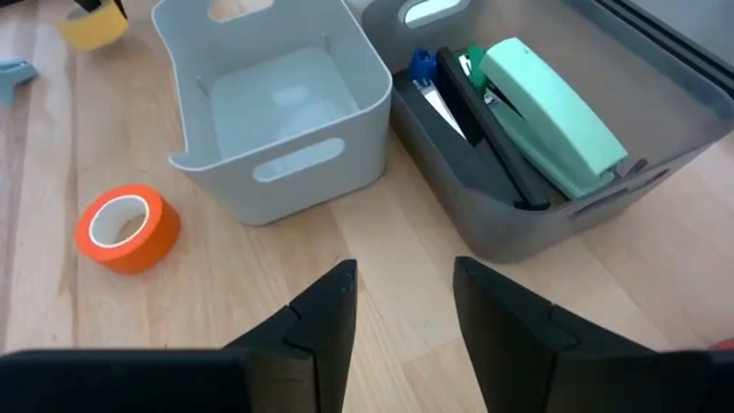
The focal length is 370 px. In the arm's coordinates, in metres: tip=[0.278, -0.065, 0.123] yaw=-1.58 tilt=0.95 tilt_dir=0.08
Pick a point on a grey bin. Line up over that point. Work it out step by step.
Grey bin: at (539, 218)
Going straight down, the gripper lands at: (415, 362)
Error right in the image ≈ 0.062 m
Error up in the image ≈ 0.046 m
Image right, in the arm's axes = (cos(yaw), sin(yaw)) = (cos(-1.58), sin(-1.58)) = (-0.009, -1.000)
Image up, in the arm's axes = (-sin(yaw), cos(yaw)) = (1.000, -0.009)
Move = error right * image right + error up * image up = 0.062 * (-0.009, -1.000) + 0.046 * (1.000, -0.009) = (0.045, -0.062) m
Goal = tip + move = (0.278, -0.065) + (0.045, -0.062) = (0.323, -0.127) m
Length of the move = sqrt(0.045^2 + (-0.062)^2) = 0.077 m
Already lined up (within 0.02 m)? 0.077 >= 0.02, so no
